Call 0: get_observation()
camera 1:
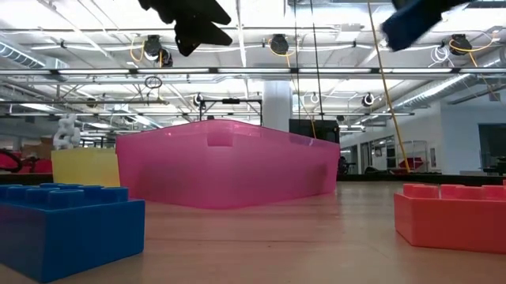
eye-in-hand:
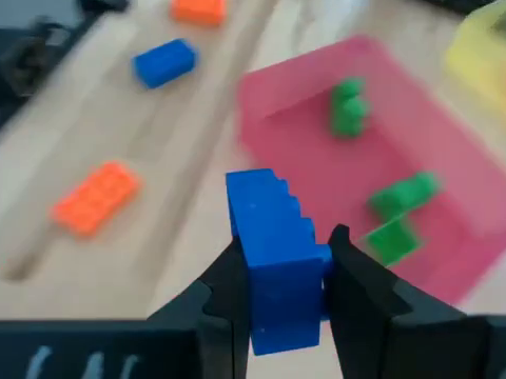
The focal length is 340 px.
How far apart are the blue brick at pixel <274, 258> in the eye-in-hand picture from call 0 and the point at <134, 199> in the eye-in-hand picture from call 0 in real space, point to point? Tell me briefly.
roughly 9.6 inches
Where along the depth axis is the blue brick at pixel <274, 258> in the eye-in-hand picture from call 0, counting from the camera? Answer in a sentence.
Its depth is about 3.4 inches.
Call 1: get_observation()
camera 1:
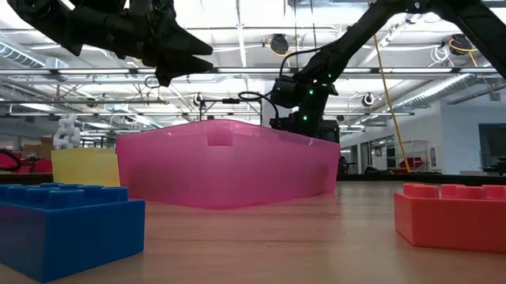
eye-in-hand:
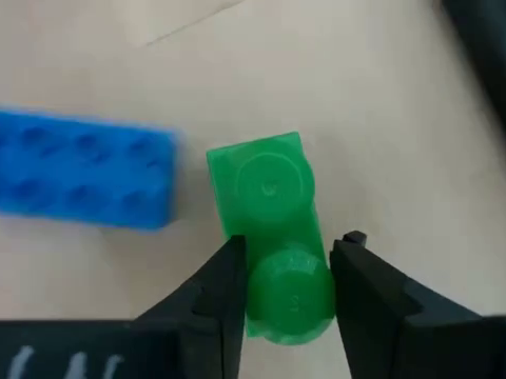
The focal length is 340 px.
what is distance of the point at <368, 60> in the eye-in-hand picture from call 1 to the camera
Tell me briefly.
Somewhere near 4.9 inches.
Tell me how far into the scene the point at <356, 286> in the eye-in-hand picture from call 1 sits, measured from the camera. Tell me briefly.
Maybe 3.0 inches.
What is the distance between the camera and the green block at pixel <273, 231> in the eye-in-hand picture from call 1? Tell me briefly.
Around 3.7 inches.
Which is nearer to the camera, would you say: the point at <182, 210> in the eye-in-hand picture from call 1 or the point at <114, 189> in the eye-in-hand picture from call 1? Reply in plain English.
Going with the point at <114, 189> in the eye-in-hand picture from call 1.
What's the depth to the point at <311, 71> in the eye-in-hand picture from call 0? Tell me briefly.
Approximately 14.5 inches.
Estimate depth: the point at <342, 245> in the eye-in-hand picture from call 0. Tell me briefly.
Roughly 3.8 inches from the viewpoint.
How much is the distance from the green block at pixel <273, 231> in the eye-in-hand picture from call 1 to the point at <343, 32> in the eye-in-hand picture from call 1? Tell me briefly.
Approximately 3.1 inches.
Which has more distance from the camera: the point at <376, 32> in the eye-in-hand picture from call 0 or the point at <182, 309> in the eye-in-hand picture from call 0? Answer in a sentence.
The more distant is the point at <376, 32> in the eye-in-hand picture from call 0.
